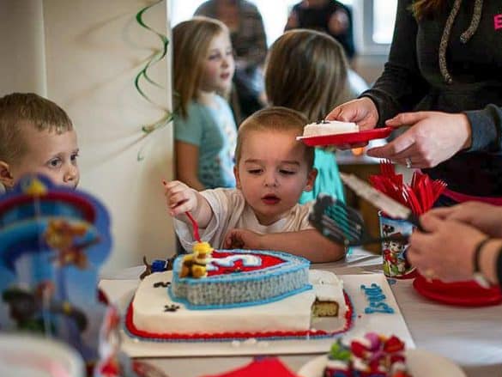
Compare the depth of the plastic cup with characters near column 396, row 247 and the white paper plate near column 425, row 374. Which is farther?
The plastic cup with characters

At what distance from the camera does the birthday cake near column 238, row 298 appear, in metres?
1.834 m

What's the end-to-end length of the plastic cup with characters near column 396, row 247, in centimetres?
11.1 cm

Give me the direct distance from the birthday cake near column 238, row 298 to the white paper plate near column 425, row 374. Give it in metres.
0.350 m

